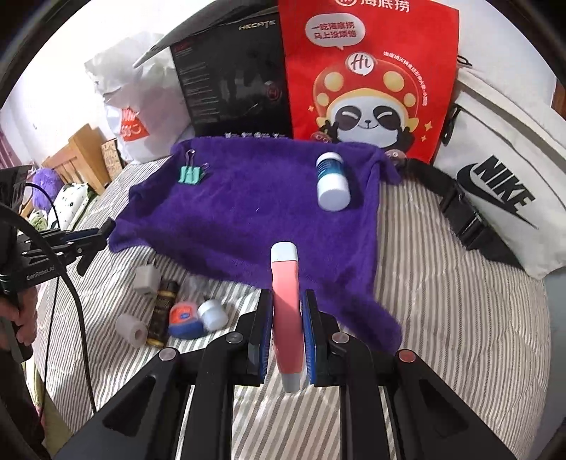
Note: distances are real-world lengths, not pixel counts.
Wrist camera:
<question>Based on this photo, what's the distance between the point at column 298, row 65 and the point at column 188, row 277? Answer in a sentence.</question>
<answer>The actual distance between the point at column 298, row 65 and the point at column 188, row 277 is close to 30.6 centimetres.</answer>
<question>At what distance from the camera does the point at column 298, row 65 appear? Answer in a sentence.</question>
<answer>The camera's distance to the point at column 298, row 65 comes out to 22.4 centimetres.</answer>
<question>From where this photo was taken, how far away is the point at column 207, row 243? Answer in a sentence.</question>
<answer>The point at column 207, row 243 appears at a camera distance of 24.4 centimetres.</answer>
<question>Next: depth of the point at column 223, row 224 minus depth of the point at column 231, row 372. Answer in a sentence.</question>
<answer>Relative to the point at column 231, row 372, the point at column 223, row 224 is further back by 19.3 centimetres.</answer>
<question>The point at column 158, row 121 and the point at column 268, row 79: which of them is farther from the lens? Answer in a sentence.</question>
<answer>Of the pair the point at column 158, row 121 and the point at column 268, row 79, the one farther out is the point at column 158, row 121.</answer>
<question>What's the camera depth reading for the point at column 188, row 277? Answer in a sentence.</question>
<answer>The camera's distance to the point at column 188, row 277 comes out to 22.4 centimetres.</answer>
